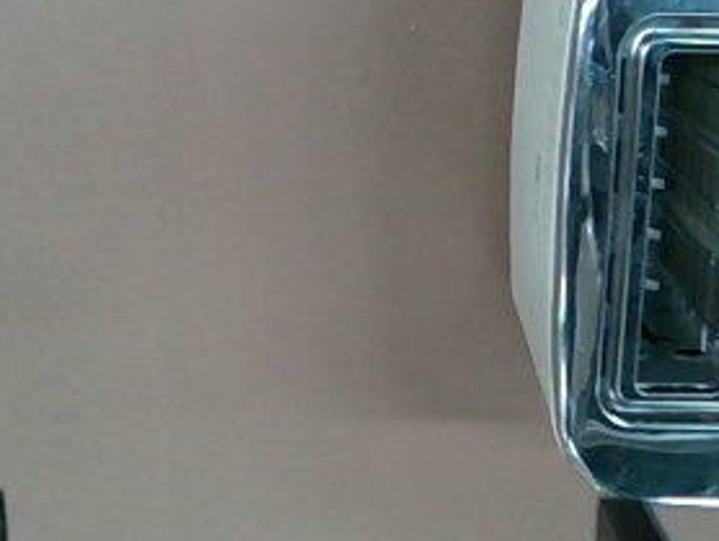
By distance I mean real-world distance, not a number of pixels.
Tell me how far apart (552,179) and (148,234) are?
0.887ft

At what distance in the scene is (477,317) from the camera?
595 millimetres

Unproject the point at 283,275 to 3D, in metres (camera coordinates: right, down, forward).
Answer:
(-0.044, 0.002, 0.590)

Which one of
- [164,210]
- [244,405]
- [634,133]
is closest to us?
[634,133]

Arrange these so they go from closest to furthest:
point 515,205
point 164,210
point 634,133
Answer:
point 634,133 < point 515,205 < point 164,210

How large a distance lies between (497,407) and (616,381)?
0.683ft

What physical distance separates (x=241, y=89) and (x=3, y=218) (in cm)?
16.0

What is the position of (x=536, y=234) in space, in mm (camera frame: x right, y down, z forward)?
(79, -17, 447)

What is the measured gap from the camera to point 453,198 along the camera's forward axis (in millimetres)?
571

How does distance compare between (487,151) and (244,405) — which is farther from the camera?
(244,405)

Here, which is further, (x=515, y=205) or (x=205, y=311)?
(x=205, y=311)

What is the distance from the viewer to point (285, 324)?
60.0 cm

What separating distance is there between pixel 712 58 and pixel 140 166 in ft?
1.064

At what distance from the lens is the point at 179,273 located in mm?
591

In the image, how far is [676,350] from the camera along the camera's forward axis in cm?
41.9

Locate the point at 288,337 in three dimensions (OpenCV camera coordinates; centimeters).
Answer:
(-4.2, 3.8, 60.3)

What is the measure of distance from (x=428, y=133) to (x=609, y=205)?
0.190 meters

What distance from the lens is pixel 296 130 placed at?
56.0cm

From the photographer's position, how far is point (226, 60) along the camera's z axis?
548 millimetres

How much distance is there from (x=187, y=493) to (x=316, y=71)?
0.904 feet

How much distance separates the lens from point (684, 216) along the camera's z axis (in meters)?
0.416

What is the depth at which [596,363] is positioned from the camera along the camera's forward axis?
409 mm

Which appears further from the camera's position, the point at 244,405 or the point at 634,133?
the point at 244,405
